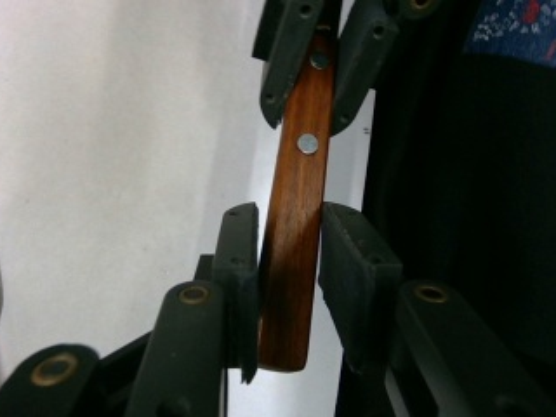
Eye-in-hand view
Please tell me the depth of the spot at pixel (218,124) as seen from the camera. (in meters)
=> 0.16
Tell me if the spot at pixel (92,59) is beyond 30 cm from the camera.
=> no
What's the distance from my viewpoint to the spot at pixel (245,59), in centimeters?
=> 16
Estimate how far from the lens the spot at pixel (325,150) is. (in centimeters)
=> 10
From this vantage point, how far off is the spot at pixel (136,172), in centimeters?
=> 16
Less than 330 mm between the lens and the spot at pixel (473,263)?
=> yes
